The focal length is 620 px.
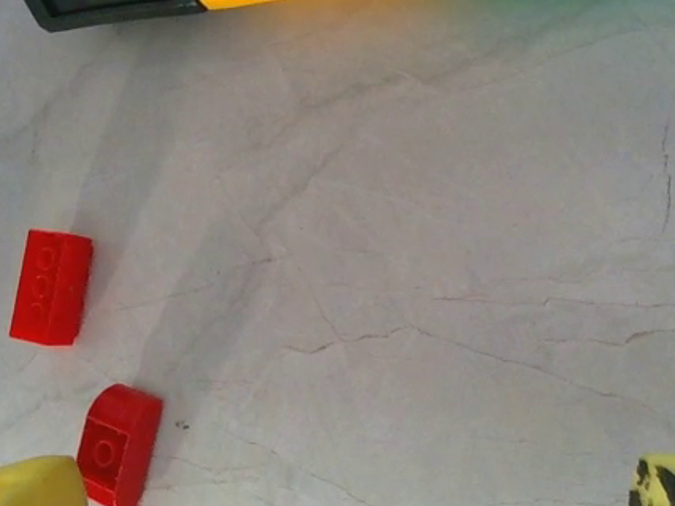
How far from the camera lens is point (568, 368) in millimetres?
255

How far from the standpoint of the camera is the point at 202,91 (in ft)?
1.163

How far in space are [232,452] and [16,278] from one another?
0.627ft

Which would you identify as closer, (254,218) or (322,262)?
(322,262)

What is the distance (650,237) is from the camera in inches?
9.79

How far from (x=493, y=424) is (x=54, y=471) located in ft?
0.695

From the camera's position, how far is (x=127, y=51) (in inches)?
15.08

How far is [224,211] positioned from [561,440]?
20.0 centimetres

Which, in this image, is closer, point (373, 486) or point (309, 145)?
point (373, 486)

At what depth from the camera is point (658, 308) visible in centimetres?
24.4

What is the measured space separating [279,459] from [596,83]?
0.226 metres

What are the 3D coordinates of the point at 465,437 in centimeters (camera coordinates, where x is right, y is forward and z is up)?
(5.5, 26.8, -8.0)

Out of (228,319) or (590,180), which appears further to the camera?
(228,319)

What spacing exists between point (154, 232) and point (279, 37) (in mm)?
129

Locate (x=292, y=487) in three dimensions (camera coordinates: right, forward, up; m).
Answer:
(-0.022, 0.299, -0.113)

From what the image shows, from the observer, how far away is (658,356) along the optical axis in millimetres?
242

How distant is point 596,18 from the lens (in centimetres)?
26.9

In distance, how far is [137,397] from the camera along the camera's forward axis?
1.079 ft

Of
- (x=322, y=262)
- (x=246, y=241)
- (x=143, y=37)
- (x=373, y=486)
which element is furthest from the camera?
(x=143, y=37)

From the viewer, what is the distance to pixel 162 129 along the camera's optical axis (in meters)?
0.363

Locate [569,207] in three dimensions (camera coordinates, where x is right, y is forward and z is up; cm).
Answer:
(9.9, 26.3, 2.0)

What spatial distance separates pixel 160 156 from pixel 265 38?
90 mm

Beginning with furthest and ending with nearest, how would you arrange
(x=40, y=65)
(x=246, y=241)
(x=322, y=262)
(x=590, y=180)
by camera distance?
1. (x=40, y=65)
2. (x=246, y=241)
3. (x=322, y=262)
4. (x=590, y=180)
